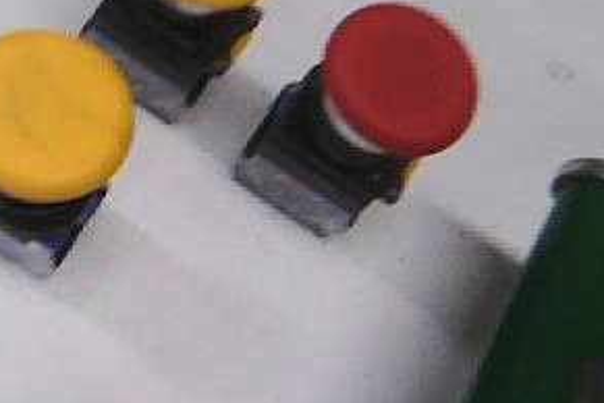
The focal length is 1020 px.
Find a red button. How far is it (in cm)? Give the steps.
Pixel: (401, 71)
Edge pixels: (344, 20), (460, 136)
Size in the image = √((460 − 344)² + (136 − 20)²) = 164 px
Physical size ≈ 3.8 cm
Depth = focal length × physical size / size in the image = 1020 × 3.8 / 164 = 23.6 cm
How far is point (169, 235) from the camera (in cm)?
28.6
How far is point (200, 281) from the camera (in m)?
0.28
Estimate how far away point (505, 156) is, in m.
0.32
